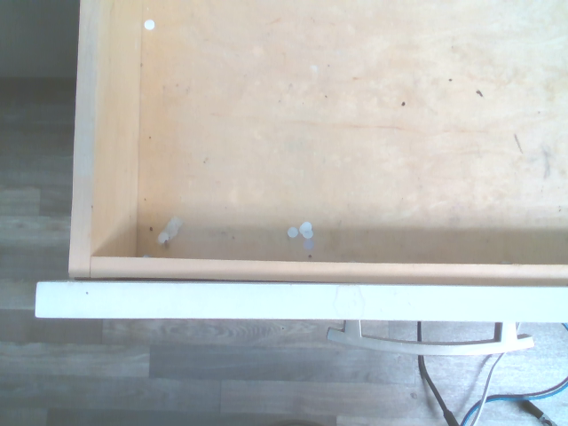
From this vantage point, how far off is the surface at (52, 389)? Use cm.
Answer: 111.7 cm
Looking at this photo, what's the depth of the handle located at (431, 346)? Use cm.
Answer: 35.4 cm
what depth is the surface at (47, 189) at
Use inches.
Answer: 44.5 in
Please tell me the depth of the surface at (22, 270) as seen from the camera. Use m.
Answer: 1.131 m
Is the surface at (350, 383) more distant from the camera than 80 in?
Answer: no
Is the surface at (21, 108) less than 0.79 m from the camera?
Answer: no
